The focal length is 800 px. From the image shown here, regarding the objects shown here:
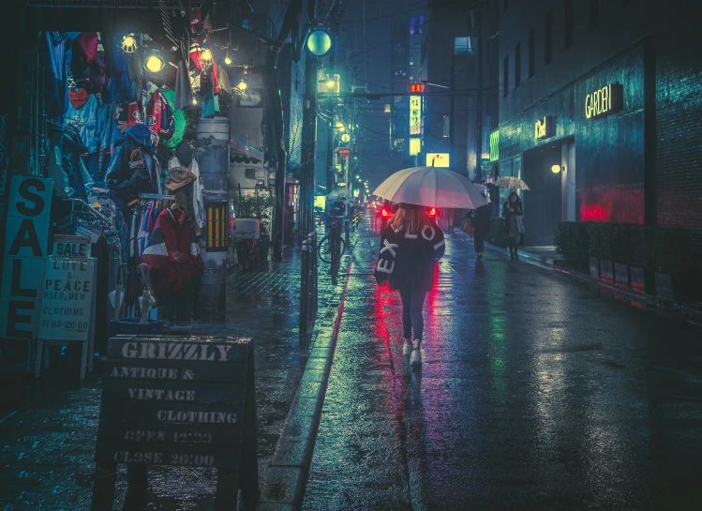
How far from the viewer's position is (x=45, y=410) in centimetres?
660

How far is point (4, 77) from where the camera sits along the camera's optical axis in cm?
876

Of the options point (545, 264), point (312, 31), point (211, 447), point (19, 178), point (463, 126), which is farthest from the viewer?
point (463, 126)

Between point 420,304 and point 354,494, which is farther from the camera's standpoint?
point 420,304

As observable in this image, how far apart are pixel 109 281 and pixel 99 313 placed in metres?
0.38

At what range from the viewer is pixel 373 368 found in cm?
902

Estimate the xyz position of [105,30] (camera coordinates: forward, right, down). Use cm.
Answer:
(930, -287, -263)

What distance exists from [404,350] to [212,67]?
5.91m

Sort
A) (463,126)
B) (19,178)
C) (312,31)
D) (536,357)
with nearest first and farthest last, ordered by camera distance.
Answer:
(19,178)
(536,357)
(312,31)
(463,126)

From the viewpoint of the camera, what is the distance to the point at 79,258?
7.60 metres

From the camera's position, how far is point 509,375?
339 inches

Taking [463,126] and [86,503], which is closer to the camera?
[86,503]

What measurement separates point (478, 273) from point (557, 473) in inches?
645

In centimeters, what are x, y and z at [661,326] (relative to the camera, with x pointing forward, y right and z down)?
(1206, 470, 108)

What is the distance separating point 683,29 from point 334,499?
52.5 feet

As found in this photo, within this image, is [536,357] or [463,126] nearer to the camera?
[536,357]

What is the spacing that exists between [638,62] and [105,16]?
15.2 meters

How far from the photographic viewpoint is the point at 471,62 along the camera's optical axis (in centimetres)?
7738

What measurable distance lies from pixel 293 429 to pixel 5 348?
369cm

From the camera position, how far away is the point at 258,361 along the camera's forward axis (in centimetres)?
888

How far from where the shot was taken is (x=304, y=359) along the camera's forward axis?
9016 millimetres

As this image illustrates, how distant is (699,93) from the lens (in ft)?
54.3

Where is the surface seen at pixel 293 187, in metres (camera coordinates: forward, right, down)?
(39.22, -2.82, -3.32)
